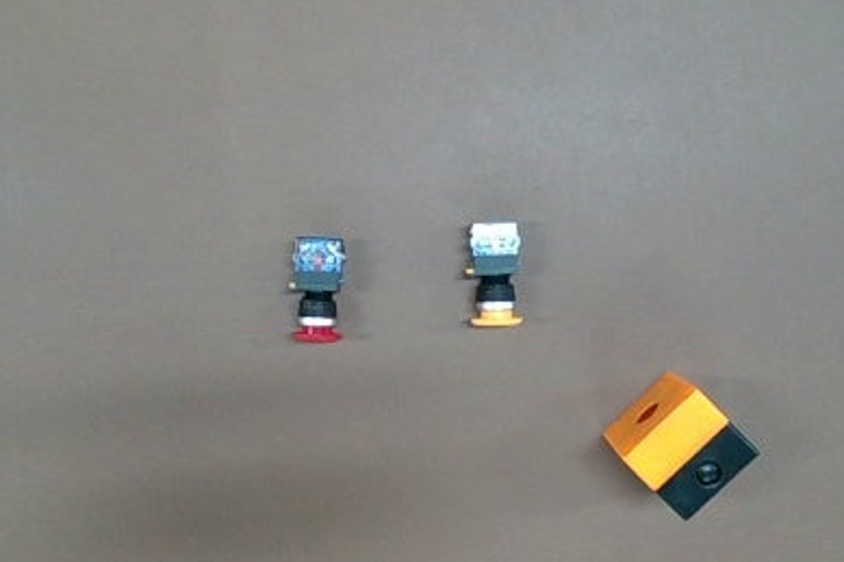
Input: Does the small orange-and-black block measure wider than 200 millimetres across?
A. No B. Yes
Output: A. No
Input: Where along the depth axis is the small orange-and-black block, counting from the camera?
A. 363 millimetres B. 579 millimetres
Output: B. 579 millimetres
